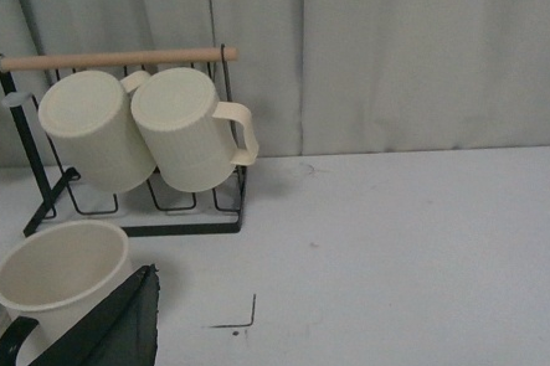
If the end effector travels 500 mm straight along where it's pointed, does it stop short of the cup? Answer: no
left/right distance from the fingertips to the cup
(Unit: mm) Tell me briefly. Answer: From here, 207 mm to the left.
